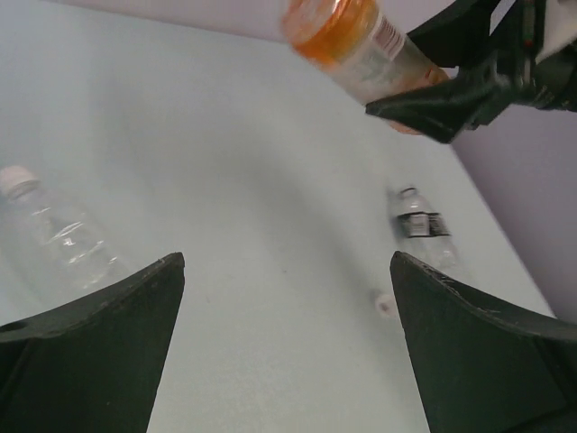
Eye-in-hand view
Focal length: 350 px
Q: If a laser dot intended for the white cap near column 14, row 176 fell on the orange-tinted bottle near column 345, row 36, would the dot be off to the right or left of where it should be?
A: right
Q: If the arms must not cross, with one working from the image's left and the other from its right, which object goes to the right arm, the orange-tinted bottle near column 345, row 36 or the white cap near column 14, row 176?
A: the orange-tinted bottle
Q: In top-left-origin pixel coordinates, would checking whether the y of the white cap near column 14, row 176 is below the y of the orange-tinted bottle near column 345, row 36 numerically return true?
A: no
